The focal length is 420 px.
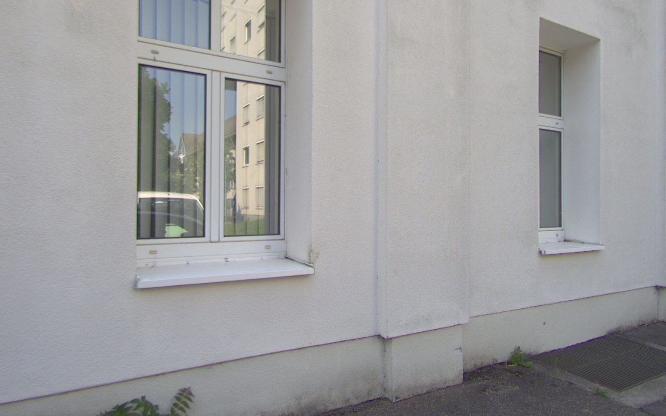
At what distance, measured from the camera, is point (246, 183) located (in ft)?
12.2

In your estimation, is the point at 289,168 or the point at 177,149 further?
the point at 177,149

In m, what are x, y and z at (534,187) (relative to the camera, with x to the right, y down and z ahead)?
(2.58, -0.26, 5.57)

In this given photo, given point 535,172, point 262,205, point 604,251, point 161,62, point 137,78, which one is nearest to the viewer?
point 161,62

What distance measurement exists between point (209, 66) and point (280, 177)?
3.08ft

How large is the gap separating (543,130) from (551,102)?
0.33 metres

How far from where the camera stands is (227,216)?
353 cm

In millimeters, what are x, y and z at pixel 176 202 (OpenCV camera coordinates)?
(-1278, -42, 3328)

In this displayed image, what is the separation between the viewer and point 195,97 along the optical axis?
311 centimetres

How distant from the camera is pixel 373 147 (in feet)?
10.7

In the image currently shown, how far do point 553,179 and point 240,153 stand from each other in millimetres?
3833

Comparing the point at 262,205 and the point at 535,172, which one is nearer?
the point at 262,205

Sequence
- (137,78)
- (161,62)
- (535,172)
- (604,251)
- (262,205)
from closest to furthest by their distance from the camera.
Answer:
(161,62)
(137,78)
(262,205)
(604,251)
(535,172)

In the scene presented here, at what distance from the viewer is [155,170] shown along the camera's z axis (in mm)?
3183

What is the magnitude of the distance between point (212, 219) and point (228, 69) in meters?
1.06

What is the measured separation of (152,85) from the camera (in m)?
3.21

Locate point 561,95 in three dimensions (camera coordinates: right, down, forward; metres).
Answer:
(2.76, -1.31, 5.23)

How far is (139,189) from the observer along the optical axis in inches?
125

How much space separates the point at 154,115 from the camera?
3.23 meters

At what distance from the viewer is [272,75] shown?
322cm

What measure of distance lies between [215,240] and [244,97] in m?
1.36

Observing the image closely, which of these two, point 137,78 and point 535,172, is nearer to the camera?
point 137,78

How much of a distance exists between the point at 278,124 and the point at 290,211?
2.15 feet
